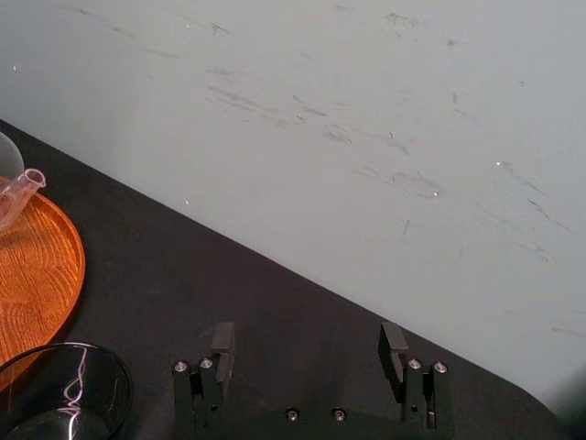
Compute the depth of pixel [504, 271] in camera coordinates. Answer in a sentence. That's 375 mm.
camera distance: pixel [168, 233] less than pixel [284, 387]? no
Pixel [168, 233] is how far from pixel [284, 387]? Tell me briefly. About 221 mm, straight-line.
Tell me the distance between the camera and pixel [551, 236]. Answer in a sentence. I'd estimate 349 mm.
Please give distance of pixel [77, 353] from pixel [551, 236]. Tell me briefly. Approximately 405 mm.
